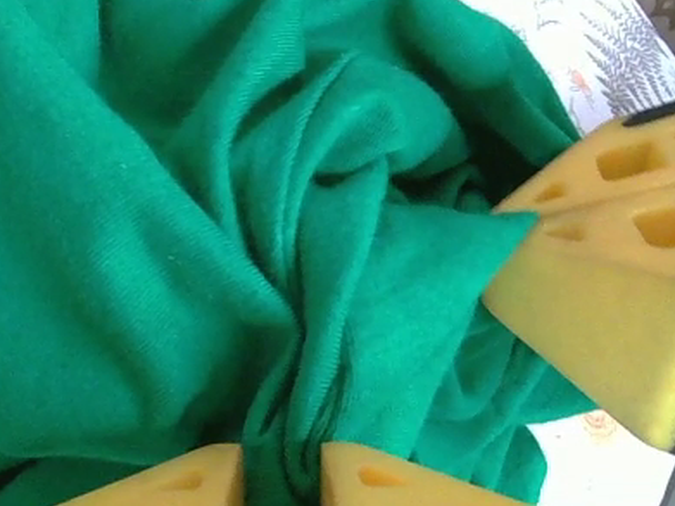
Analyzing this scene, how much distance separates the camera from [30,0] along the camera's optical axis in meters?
0.11

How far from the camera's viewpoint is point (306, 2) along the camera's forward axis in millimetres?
118

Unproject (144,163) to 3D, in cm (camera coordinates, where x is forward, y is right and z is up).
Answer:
(9.1, -2.7, 1.2)

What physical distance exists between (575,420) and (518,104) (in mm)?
216

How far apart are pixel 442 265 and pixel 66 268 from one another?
5.4 cm

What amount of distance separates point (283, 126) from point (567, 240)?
0.161 ft

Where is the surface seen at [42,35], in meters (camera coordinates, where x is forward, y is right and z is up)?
(0.099, -0.046, 0.034)

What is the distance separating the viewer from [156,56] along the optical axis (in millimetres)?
121

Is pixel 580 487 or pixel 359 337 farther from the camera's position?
pixel 580 487

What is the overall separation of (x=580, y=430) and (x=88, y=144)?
11.08 inches

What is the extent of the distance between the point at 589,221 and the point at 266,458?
0.207ft

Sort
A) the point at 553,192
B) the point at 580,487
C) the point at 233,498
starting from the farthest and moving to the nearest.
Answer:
1. the point at 580,487
2. the point at 553,192
3. the point at 233,498

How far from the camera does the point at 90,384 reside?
0.09 metres

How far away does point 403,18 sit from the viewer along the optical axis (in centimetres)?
12.9

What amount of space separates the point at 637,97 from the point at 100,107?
0.47 metres

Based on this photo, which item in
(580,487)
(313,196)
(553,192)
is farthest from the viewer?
(580,487)

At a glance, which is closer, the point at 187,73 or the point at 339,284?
the point at 339,284

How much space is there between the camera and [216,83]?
0.10m

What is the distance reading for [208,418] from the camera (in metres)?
0.09

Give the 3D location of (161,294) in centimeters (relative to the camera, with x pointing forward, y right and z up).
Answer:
(9.0, -2.4, -0.6)

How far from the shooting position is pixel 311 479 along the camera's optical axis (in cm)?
9.0

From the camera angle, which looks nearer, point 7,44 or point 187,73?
point 7,44

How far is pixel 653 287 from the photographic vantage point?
99mm
